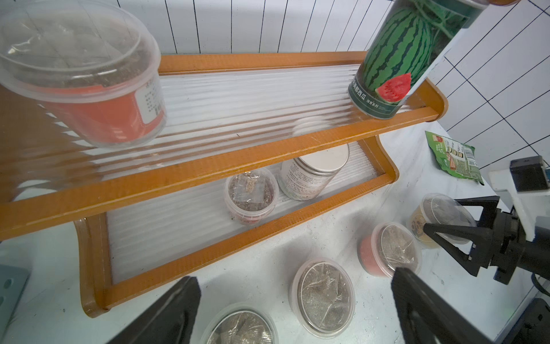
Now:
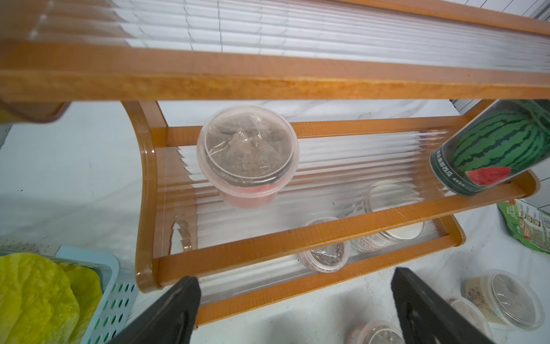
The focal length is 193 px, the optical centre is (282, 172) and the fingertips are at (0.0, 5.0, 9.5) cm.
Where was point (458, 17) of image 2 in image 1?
out of view
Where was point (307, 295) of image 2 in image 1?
[245, 252]
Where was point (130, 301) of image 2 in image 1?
[6, 299]
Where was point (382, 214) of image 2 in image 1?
[293, 140]
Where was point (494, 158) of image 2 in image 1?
[395, 65]
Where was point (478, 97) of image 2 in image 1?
out of view
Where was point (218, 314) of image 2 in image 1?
[134, 289]
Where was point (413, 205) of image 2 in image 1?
[328, 130]
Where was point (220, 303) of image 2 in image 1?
[136, 278]
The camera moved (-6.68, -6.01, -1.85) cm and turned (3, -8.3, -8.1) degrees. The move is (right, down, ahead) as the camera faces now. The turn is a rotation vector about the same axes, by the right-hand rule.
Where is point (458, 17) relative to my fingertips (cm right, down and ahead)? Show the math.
In image 1: out of view, so can't triangulate
Depth by eye ≈ 13.0 cm
Right of the camera ≈ 11.9 cm
Down from the camera ≈ -9.8 cm
Offset = (right, down, depth) - fingertips = (11.9, -9.8, 13.0) - (0.0, 5.0, 9.5) = (11.9, -14.8, 3.5) cm
If I closed now, would that point be between the fingertips? no
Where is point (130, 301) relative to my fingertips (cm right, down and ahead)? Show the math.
In image 1: (6, 299)
Lens distortion: small
Corrected for the turn = (6, 299) rotated by (-3, 8.3, 8.1) degrees = (59, 257)
Shift in x = 59 - 130 = -71 px
Pixels from centre = 59 - 282 = -223 px
Depth = (focal length · move right - pixels from centre · move ahead) / shift = (193 · (-6.68) - (-223) · (-1.85)) / (-71) = (-1289.24 - 412.55) / (-71) = -1701.79 / (-71) = 24.0 cm
Right of the camera ≈ -19.0 cm
Down from the camera ≈ 15.1 cm
Offset = (right, down, depth) - fingertips = (-19.0, 15.1, 24.0) - (0.0, 5.0, 9.5) = (-19.0, 10.1, 14.5) cm
If I closed now, would that point be between the fingertips? no
